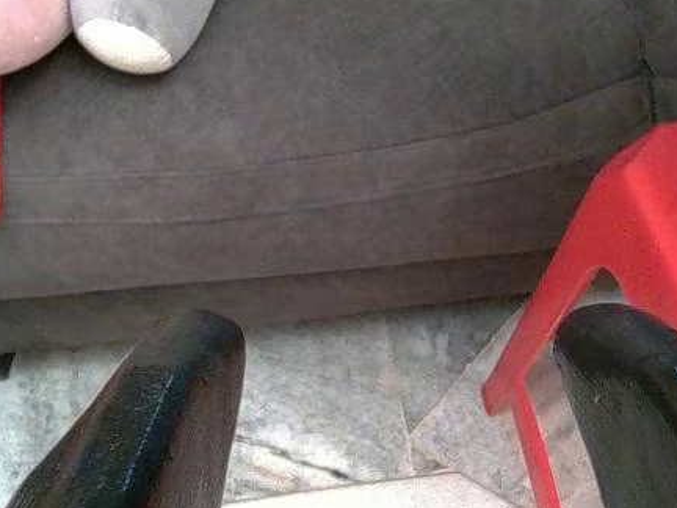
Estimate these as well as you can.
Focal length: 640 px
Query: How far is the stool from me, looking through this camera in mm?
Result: 354
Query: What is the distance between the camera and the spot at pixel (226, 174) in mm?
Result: 504
